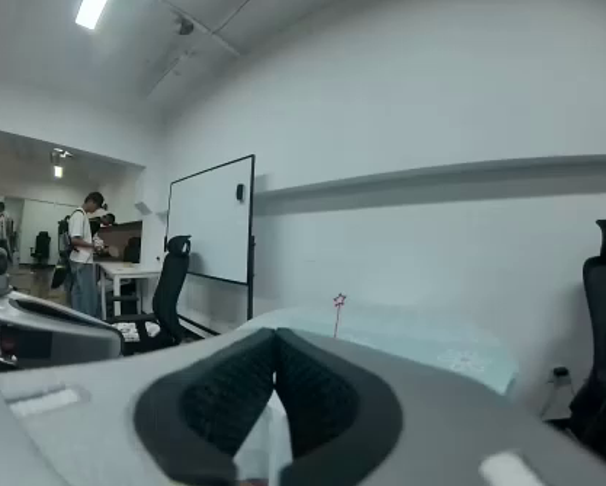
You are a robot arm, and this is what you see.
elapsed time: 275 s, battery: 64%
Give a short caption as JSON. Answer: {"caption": "A gripper's view of a white-walled room with office chairs and a person standing by a table"}
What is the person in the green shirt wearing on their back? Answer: A backpack, but the shirt is white.
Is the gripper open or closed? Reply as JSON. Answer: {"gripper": "closed"}
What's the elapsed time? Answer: 275 s
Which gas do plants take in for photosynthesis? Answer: Carbon dioxide
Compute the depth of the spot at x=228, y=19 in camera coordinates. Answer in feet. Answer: 4 ft.
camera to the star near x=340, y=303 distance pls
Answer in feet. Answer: 2 ft.
